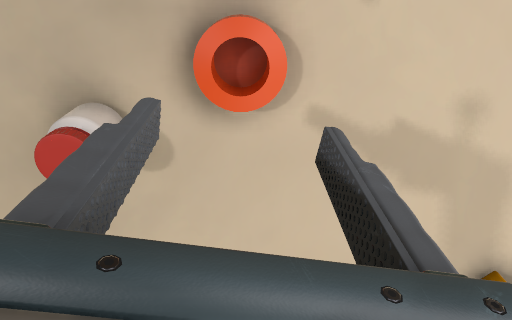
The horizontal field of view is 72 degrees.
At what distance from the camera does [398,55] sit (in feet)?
1.271

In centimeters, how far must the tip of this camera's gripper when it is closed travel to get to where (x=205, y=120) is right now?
21.4

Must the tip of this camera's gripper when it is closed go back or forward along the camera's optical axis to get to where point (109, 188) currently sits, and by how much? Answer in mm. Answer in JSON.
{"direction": "back", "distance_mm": 86}

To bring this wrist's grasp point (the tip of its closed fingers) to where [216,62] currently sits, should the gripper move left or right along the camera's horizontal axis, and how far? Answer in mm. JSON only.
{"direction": "left", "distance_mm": 34}

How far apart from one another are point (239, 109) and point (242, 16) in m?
0.091

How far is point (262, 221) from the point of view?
18.77 inches

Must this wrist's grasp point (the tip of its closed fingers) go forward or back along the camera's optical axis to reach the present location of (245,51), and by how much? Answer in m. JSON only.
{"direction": "forward", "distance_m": 0.173}

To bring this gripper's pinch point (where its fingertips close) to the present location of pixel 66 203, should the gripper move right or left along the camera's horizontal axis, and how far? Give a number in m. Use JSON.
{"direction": "left", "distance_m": 0.045}

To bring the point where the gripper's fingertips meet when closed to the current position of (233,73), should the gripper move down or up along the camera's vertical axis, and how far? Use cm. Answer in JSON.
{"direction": "up", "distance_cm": 7.9}

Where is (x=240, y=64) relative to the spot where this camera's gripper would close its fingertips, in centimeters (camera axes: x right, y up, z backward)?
(-0.8, 8.8, -17.9)

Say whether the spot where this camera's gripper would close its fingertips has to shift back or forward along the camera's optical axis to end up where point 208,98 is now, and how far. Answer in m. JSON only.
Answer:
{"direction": "forward", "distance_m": 0.159}

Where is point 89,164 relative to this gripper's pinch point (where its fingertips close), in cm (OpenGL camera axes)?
(-4.8, -1.8, 8.7)

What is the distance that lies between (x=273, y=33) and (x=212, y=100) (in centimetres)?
9.0

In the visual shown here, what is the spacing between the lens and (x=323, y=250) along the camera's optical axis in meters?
0.502

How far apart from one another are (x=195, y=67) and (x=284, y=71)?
0.089m

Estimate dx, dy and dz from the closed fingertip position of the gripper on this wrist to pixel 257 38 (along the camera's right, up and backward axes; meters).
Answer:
(0.010, 0.100, -0.132)

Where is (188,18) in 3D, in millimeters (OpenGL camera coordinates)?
(-70, 146, -365)

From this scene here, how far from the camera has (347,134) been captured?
1.398 feet

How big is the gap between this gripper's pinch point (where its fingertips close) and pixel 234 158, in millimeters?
229

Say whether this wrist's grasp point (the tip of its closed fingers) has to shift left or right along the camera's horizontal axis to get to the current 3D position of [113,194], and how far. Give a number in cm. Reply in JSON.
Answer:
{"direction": "left", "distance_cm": 4.3}
